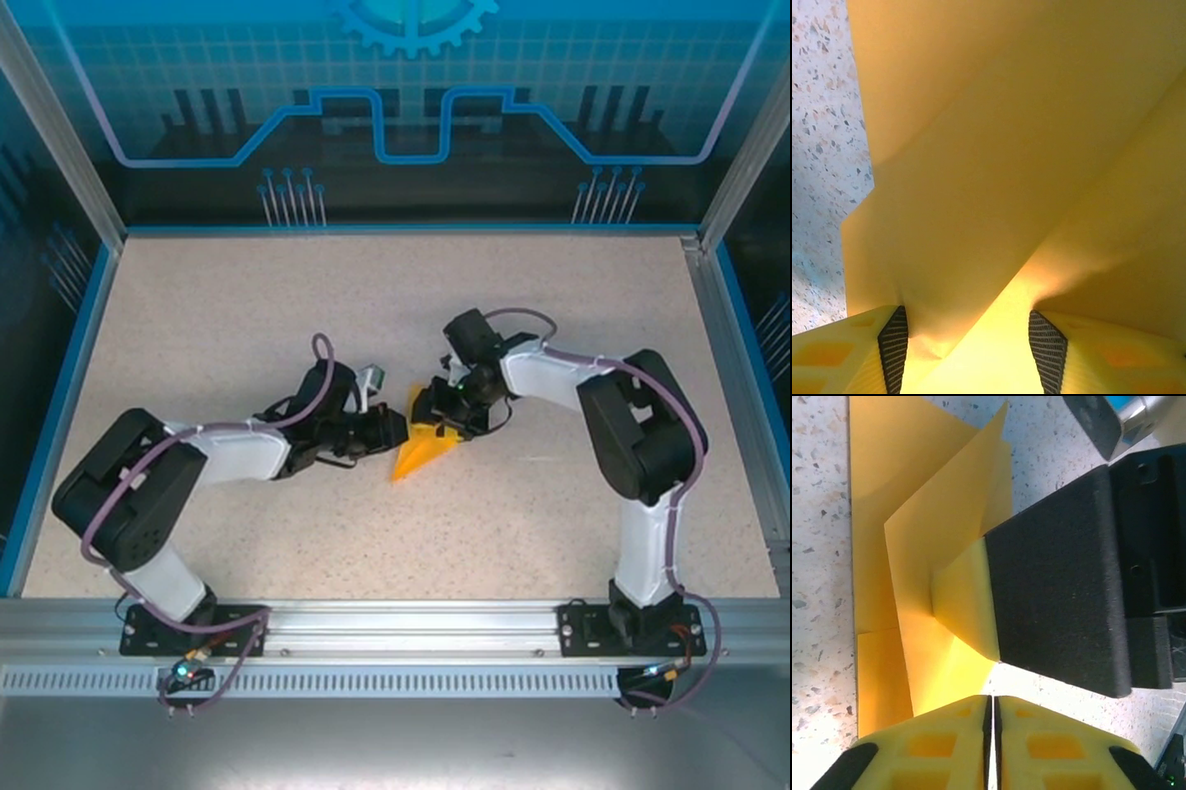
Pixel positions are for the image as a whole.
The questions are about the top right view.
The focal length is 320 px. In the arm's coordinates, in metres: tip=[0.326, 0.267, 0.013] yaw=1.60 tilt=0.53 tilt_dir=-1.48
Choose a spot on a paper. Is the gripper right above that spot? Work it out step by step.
Paper: pixel (993, 166)
Spot straight below the gripper: (976, 314)
Gap right in the picture ≈ 0.003 m
Gap up in the picture ≈ 0.048 m
Picture right, in the arm's axes = (cos(yaw), sin(yaw)) = (cos(1.60), sin(1.60)) = (-0.029, 1.000)
Picture up, in the arm's axes = (-sin(yaw), cos(yaw)) = (-1.000, -0.029)
Move = gap right · picture right + gap up · picture up = 0.003 · (-0.029, 1.000) + 0.048 · (-1.000, -0.029) = (-0.048, 0.002) m
Goal = tip + move = (0.326, 0.267) + (-0.048, 0.002) = (0.278, 0.269) m
Distance to move = √((-0.048)² + 0.002²) = 0.048 m
Lined up (within 0.02 m)? 0.048 ≥ 0.02, so no
